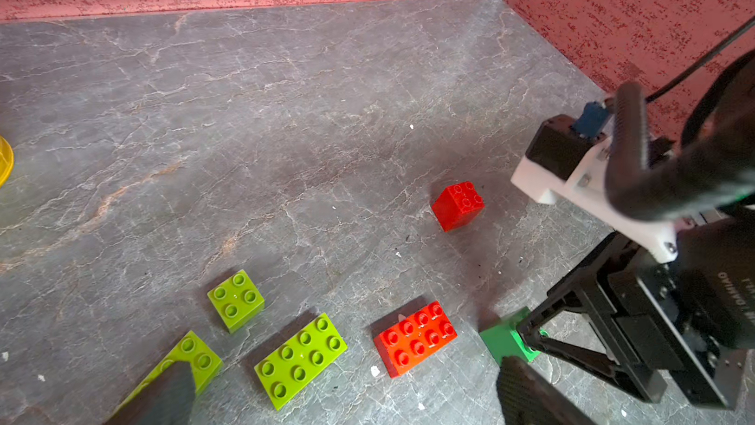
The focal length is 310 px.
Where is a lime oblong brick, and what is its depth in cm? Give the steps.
Location: (299, 359)
Edge pixels: (285, 342), (314, 378)
Span in pixels = √((314 - 285)² + (378 - 342)²) = 46 px
True span ≈ 3.2 cm
Distance from the camera = focal length × true span / span in pixels = 310 × 3.2 / 46 = 21.6 cm
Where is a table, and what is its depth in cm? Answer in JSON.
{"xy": [289, 114], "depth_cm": 38.6}
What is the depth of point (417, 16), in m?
0.591
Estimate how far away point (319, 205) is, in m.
0.327
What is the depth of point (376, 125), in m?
0.411
